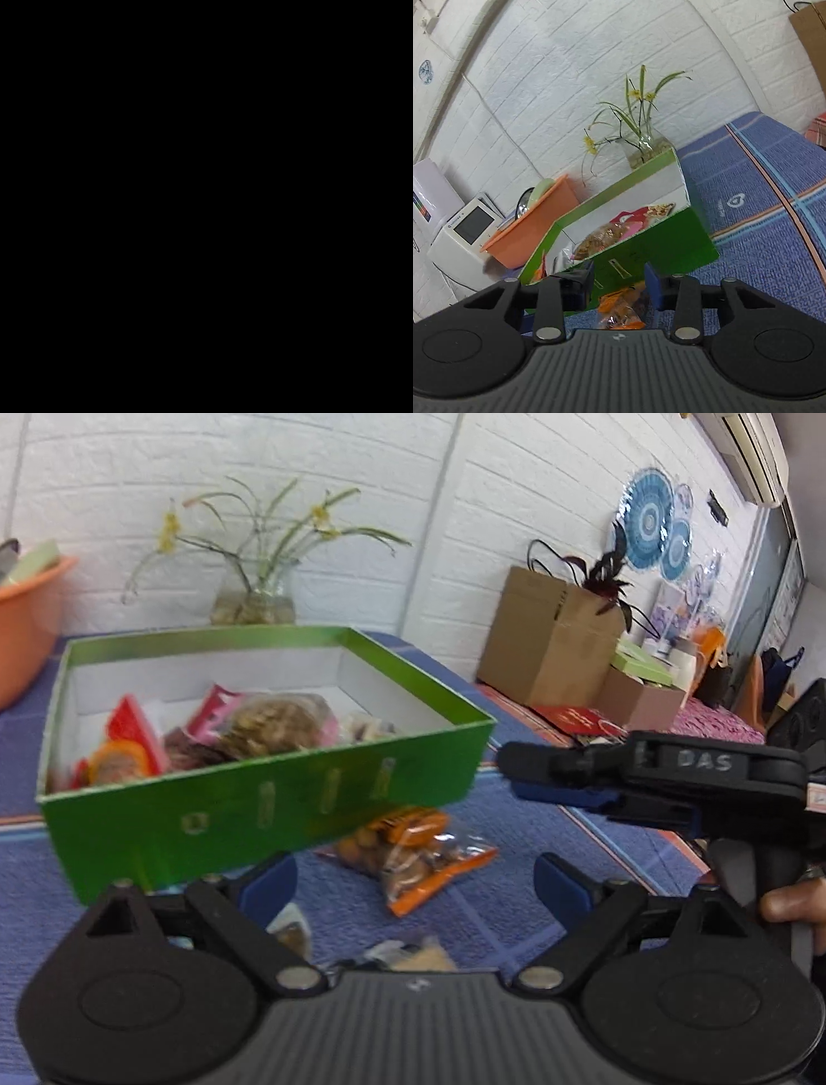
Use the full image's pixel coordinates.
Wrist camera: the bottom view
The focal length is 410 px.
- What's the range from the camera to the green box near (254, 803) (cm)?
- It's 18.7 centimeters away.
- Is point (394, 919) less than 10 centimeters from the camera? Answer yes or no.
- No.
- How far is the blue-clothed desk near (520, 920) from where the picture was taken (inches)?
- Somewhere near 8.8 inches.
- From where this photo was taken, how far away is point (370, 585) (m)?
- The depth is 0.640 meters.
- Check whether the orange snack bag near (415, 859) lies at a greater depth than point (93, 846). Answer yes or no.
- Yes.
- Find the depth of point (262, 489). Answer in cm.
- It's about 46.5 centimeters away.
